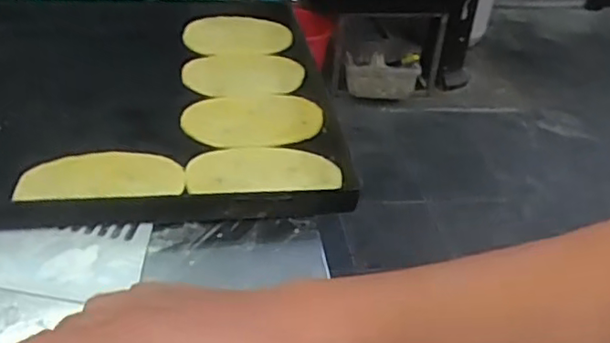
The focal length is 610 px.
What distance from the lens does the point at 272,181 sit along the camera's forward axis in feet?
1.881

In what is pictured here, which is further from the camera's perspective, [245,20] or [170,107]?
[245,20]

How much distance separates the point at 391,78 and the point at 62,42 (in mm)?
1309

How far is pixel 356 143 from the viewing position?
1.806 meters

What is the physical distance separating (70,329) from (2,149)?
0.325 metres

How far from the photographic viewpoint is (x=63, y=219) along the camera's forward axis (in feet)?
1.620

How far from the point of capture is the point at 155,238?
504 millimetres

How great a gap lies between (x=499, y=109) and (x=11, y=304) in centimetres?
175.7

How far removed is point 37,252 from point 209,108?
0.227 meters

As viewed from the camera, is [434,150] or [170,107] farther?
[434,150]

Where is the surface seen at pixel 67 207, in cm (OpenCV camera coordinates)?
(-18.9, 2.9, 48.8)

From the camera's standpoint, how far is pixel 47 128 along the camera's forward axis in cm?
61.3

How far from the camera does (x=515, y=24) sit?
7.052ft

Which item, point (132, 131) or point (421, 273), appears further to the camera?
point (132, 131)

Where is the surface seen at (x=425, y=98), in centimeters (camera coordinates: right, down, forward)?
(38.2, -23.2, 193.9)

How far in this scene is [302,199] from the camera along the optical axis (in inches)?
20.96

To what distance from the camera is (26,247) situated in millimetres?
486

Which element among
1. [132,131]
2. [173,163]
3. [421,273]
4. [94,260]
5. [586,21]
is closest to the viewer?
[421,273]

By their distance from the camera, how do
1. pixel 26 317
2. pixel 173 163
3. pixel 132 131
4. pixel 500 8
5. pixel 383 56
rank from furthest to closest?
pixel 500 8, pixel 383 56, pixel 132 131, pixel 173 163, pixel 26 317

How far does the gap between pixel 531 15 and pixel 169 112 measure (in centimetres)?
188.0

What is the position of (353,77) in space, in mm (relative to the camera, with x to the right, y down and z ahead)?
(147, -282, 1854)

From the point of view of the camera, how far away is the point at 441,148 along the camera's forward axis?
6.162ft

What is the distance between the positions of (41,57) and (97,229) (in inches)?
9.70
